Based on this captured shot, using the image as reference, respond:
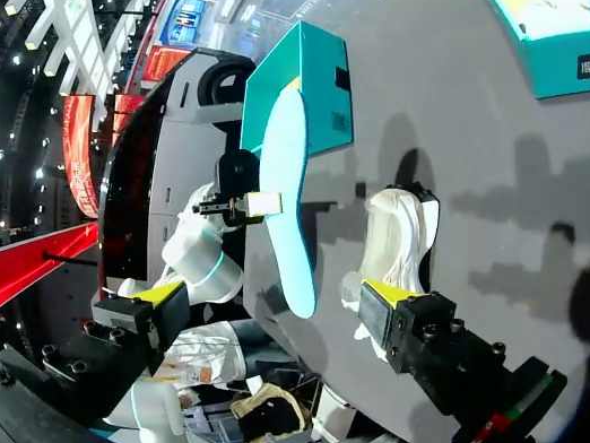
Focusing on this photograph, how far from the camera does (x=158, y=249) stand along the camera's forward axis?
2.263 meters

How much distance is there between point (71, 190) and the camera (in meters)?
4.205

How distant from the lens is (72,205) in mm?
4367

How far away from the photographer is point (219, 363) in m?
1.107

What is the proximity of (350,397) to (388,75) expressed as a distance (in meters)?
0.717

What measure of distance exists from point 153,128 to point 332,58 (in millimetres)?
2419

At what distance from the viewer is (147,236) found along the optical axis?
2.229 meters

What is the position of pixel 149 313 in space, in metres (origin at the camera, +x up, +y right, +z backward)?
(-0.034, -0.050, -0.070)

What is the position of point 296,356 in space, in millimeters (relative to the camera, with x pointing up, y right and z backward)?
(-419, 13, -659)

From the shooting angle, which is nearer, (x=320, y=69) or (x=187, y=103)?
(x=320, y=69)

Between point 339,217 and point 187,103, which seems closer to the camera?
point 339,217

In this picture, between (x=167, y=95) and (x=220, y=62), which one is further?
(x=220, y=62)

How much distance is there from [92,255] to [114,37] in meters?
6.420

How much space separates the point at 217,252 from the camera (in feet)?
1.530

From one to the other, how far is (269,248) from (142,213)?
2.048 metres

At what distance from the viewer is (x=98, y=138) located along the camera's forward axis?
4.404m

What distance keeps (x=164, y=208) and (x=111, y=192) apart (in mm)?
642

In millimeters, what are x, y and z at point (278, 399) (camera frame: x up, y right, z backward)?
(-1518, -98, -1620)

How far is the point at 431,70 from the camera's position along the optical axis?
311mm

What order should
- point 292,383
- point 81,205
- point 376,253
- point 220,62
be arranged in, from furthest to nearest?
point 81,205 → point 220,62 → point 292,383 → point 376,253

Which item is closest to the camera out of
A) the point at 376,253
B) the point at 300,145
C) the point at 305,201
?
the point at 300,145

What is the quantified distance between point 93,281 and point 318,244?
22.903 feet

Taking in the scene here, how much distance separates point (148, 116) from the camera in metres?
2.088
